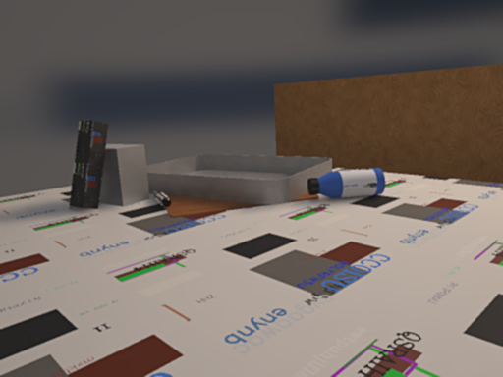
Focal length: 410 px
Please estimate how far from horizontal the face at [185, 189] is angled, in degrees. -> 90
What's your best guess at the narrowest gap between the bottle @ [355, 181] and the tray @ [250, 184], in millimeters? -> 17
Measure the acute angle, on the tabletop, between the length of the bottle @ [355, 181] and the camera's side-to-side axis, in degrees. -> 9
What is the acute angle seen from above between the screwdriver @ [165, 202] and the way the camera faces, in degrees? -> 25
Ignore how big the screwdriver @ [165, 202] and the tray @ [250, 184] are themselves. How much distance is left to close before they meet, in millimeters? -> 13
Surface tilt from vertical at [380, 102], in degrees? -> 0
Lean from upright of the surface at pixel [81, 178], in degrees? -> 16
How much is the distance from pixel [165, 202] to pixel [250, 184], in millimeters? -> 148
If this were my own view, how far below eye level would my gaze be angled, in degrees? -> 12
